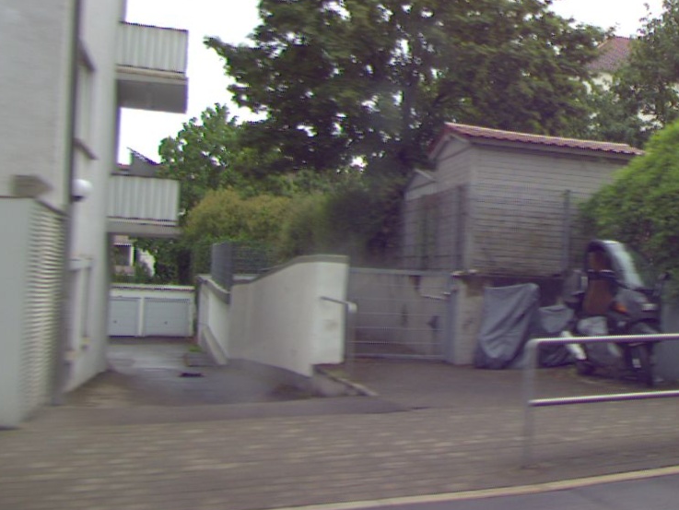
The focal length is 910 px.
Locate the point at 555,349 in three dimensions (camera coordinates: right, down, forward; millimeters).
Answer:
(3134, 1338, 12966)

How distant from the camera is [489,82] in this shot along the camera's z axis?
19.4 metres

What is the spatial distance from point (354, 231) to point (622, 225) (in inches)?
270

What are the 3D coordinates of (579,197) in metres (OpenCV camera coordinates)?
(3.69, -0.85, 13.65)

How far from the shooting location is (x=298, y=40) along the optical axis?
20.8m

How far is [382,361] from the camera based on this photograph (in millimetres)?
11694

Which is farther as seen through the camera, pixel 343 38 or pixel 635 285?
pixel 343 38

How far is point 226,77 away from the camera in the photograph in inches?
873

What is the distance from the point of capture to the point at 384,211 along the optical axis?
712 inches

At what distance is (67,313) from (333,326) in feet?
12.5

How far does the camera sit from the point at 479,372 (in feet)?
35.2

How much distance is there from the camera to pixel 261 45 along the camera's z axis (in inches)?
783

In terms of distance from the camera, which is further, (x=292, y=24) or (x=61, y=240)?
(x=292, y=24)

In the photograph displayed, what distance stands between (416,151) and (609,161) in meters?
5.89

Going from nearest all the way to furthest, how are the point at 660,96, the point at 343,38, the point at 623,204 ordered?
the point at 623,204
the point at 343,38
the point at 660,96

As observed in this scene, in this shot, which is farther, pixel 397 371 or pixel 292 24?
pixel 292 24

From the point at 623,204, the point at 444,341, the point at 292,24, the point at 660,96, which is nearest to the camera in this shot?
the point at 623,204

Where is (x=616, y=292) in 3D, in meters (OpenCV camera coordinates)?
(3.34, 0.44, 10.58)

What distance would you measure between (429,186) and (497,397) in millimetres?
6958

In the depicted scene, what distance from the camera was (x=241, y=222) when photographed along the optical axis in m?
51.1

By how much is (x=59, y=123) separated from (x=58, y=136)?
6.3 inches

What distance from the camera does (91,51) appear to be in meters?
14.7

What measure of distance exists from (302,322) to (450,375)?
3.33 metres
